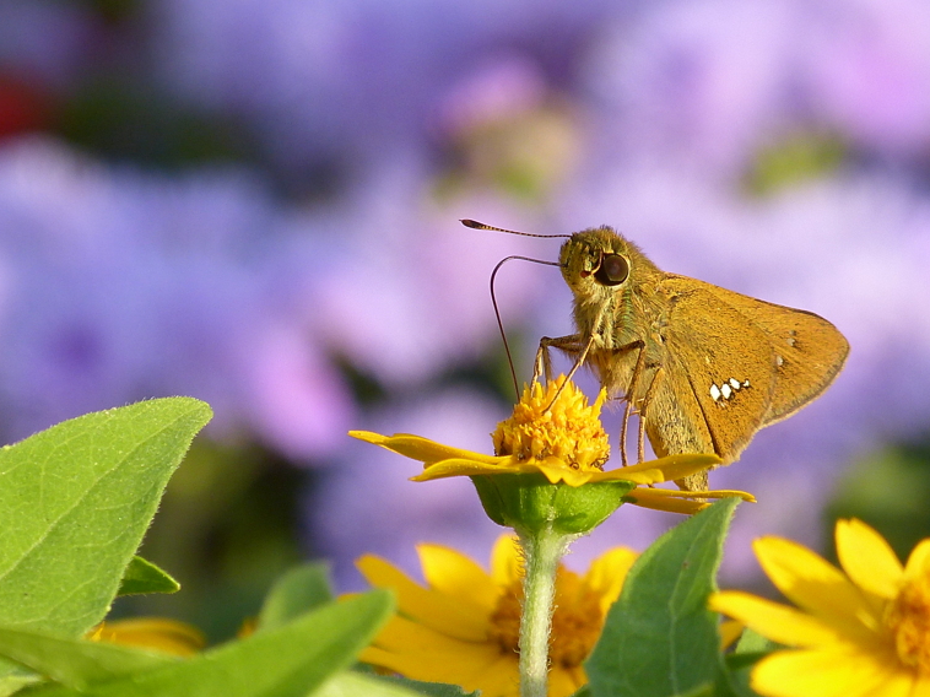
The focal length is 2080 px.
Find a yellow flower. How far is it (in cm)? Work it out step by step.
Pixel: (557, 452)
Edges: (350, 432), (750, 496)
Span in the image = sqrt((750 - 350)^2 + (496 - 432)^2) = 405 px
Actual span ≈ 2.3 cm
Depth = focal length * actual span / span in the image = 2080 * 2.3 / 405 = 11.8 cm
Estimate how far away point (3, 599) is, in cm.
9.5
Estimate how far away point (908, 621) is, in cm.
9.2
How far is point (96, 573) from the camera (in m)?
0.093
